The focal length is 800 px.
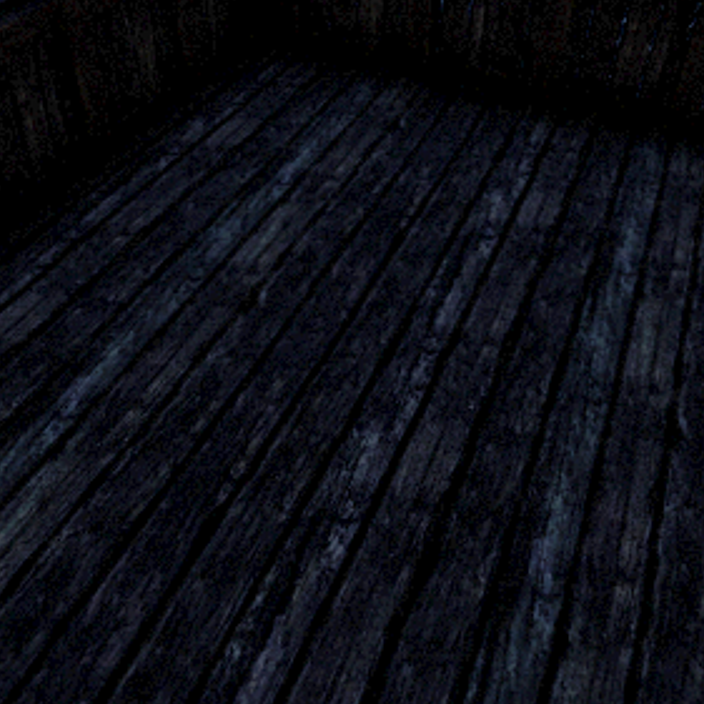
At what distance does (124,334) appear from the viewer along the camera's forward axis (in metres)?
3.68

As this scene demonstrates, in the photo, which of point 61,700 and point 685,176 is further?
point 685,176

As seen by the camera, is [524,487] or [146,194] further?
[146,194]

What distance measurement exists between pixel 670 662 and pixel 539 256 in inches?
87.0

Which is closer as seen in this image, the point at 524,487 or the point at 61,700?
the point at 61,700

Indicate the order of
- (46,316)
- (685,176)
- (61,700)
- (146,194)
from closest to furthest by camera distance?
(61,700), (46,316), (146,194), (685,176)

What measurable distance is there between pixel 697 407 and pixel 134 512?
7.82ft

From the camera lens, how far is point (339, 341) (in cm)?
370

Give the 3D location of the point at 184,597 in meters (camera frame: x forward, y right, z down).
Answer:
(2.76, -0.56, 0.82)

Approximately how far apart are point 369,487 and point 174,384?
0.99 m

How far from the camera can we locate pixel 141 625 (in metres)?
2.68

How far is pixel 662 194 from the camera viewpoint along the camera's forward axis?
476 cm

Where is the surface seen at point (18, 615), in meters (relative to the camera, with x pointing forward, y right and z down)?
(2.70, -1.09, 0.85)

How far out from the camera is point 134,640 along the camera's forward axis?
2651 mm

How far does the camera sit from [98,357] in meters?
3.57

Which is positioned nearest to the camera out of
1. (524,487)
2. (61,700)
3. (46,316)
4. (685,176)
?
(61,700)

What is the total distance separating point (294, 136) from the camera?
5110 millimetres

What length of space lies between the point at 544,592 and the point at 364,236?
2.18 metres

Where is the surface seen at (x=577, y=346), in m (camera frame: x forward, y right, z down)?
(3.73, 1.06, -0.03)

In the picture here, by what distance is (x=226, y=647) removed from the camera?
2636 mm

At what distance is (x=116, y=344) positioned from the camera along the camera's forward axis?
11.9 ft

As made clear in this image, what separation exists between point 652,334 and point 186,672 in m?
2.57

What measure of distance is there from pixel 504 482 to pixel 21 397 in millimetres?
2015
